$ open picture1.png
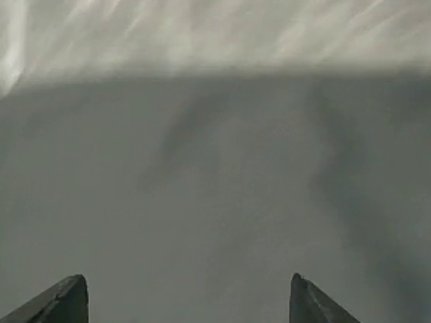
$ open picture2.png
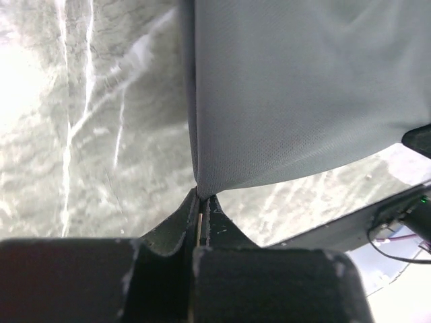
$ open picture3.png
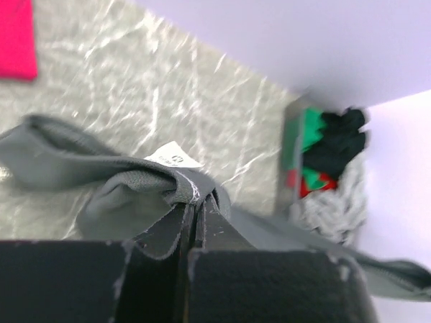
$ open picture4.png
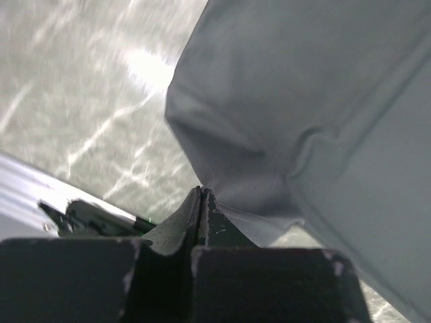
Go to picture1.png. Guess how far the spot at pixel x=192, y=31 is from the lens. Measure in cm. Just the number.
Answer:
32.8
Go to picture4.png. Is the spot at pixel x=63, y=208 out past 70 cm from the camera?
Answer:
no
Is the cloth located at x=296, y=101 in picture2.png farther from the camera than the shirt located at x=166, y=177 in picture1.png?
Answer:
no
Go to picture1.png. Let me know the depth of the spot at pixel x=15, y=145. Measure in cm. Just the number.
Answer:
36.3
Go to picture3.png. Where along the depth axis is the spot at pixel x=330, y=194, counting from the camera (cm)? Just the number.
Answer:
81.3
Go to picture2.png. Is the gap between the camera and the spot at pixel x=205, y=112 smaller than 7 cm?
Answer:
no
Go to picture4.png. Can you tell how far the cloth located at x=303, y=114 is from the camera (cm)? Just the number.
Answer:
26.1
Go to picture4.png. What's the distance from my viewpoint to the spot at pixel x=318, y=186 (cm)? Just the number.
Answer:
29.4
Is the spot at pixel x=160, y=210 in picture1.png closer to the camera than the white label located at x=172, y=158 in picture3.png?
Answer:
yes
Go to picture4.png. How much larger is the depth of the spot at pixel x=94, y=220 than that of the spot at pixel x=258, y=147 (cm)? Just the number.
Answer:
5.1
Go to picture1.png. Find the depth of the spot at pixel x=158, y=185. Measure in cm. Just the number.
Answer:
33.4
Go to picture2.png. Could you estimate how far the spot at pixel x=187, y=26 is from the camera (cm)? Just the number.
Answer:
15.2
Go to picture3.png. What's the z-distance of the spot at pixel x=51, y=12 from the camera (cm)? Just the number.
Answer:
47.1
